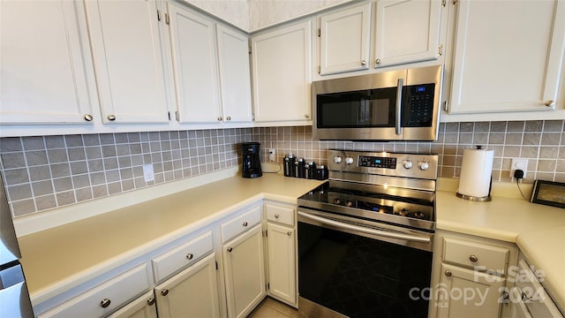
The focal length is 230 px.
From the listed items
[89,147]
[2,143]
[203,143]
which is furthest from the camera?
[203,143]

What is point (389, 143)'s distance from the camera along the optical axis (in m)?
1.72

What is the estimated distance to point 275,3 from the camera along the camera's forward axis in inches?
67.5

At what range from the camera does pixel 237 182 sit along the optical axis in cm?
194

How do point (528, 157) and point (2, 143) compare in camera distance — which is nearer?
point (2, 143)

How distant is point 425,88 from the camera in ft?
4.14

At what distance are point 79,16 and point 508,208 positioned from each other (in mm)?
2293

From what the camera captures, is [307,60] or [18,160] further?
[307,60]

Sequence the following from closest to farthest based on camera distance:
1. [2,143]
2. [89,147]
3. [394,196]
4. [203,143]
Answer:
[2,143] < [89,147] < [394,196] < [203,143]

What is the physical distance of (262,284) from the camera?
1.69 metres

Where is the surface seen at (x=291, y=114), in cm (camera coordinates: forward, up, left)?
(177, 35, -7)

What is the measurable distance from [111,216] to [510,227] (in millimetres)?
1992

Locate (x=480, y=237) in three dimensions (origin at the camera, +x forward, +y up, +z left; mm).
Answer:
(1047, -360, -913)

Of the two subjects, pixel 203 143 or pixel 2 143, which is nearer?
pixel 2 143

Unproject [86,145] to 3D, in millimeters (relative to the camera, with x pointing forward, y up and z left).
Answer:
(1251, 75, 1082)

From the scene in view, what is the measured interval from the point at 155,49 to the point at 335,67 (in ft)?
3.60

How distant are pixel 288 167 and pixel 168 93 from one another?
1144mm

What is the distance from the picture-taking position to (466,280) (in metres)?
1.09

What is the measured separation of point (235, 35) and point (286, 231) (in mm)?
1498

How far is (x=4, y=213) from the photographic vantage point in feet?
1.65

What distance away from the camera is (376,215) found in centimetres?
123

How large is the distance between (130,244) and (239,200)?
623 millimetres

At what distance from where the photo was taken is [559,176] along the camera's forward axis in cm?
130
